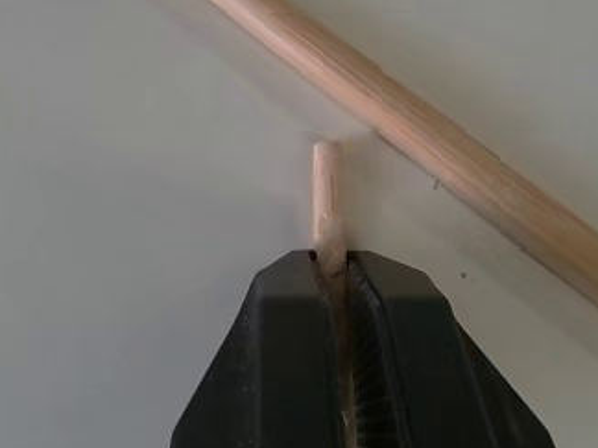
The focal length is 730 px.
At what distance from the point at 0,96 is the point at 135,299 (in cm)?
3.8

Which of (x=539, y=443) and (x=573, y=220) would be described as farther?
(x=573, y=220)

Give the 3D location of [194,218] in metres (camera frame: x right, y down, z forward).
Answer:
(-0.015, -0.001, 0.107)

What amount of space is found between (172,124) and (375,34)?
1.38 inches

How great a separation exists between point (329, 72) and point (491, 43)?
0.027 meters

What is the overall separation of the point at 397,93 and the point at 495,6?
23mm

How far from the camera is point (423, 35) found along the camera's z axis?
11.6 cm

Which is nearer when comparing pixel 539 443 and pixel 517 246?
pixel 539 443

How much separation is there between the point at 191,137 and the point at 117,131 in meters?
0.011

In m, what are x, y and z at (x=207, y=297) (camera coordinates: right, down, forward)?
(-0.013, 0.011, 0.105)

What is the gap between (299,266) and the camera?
95mm

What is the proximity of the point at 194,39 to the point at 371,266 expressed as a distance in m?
0.047

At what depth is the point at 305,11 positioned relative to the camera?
4.56 inches

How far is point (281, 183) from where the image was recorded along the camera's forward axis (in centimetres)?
10.9

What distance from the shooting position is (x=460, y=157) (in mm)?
110

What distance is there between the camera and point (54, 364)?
0.101 m

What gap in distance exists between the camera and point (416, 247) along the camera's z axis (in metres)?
0.108

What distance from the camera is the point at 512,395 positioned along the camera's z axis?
7.1 cm

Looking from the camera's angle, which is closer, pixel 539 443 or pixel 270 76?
pixel 539 443

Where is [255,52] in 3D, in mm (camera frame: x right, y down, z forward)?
(-7, -27, 113)

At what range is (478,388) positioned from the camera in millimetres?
70
